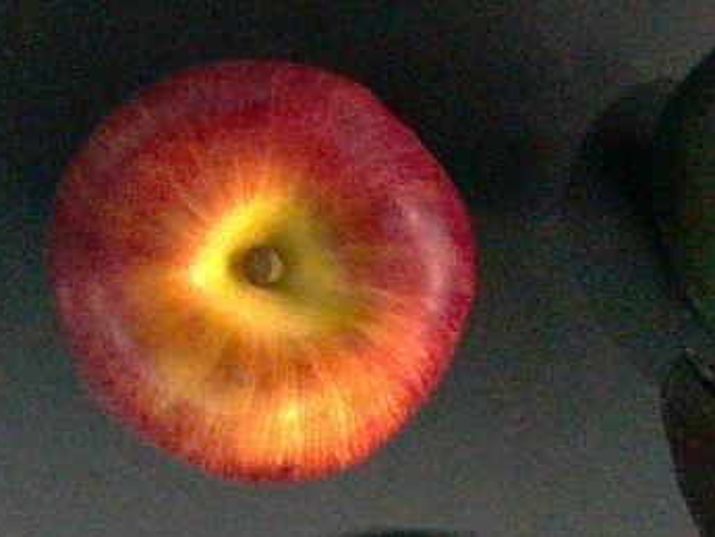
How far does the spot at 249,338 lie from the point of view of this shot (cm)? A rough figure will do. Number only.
14
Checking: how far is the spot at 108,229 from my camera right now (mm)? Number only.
132
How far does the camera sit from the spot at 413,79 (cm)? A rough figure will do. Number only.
21
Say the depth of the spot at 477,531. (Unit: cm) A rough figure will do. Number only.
20
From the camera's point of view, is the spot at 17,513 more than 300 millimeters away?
no
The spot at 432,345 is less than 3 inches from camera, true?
no
